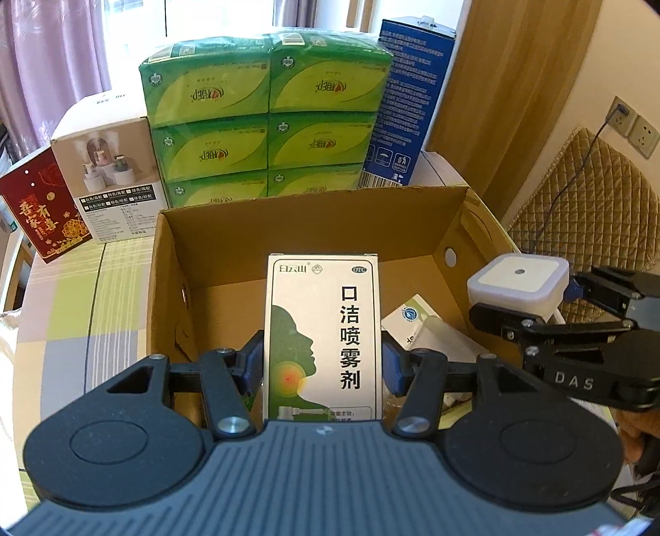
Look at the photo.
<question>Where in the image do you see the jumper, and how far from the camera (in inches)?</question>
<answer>This photo doesn't show any jumper.</answer>
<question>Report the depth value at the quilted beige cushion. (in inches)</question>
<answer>23.5in, roughly.</answer>
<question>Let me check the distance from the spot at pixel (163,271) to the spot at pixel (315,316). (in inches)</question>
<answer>6.0in or so.</answer>
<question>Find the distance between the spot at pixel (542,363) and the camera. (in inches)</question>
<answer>4.4in, roughly.</answer>
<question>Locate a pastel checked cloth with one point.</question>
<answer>(74,313)</answer>
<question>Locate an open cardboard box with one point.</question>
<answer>(313,222)</answer>
